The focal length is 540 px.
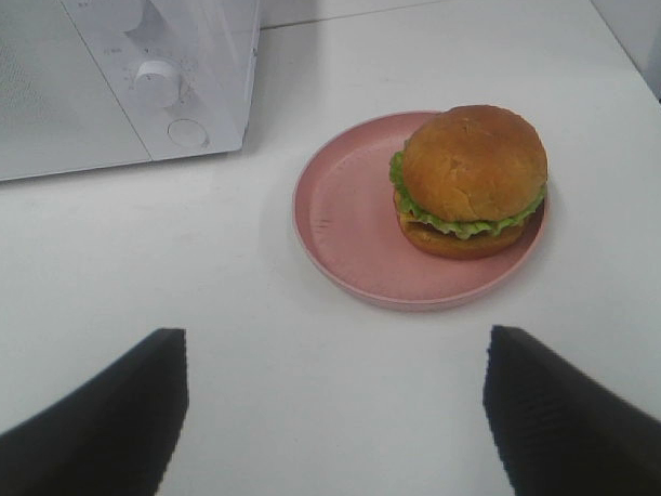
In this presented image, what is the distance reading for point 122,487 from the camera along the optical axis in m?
0.089

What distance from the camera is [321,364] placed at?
0.391m

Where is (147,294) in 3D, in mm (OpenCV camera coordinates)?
(-152, 38, 454)

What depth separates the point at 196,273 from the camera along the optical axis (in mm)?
460

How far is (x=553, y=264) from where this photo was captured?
412 mm

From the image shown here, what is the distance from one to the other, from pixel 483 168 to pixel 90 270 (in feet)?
1.124

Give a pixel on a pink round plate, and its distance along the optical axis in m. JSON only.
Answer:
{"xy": [347, 220], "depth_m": 0.467}

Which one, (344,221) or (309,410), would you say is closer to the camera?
(309,410)

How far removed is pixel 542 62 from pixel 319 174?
276mm

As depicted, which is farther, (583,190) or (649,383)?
(583,190)

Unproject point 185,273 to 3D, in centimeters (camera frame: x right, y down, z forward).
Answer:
(-12.3, 2.1, 46.2)

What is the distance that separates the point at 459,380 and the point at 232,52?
35.8 cm

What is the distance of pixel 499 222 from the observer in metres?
0.373

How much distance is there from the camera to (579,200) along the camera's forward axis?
0.445m

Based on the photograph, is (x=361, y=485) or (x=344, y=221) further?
(x=344, y=221)

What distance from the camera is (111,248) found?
492 millimetres

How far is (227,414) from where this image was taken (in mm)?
380

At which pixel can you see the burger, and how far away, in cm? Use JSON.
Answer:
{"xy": [473, 182], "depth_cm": 35.8}

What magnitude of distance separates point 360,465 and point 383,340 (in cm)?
8.6
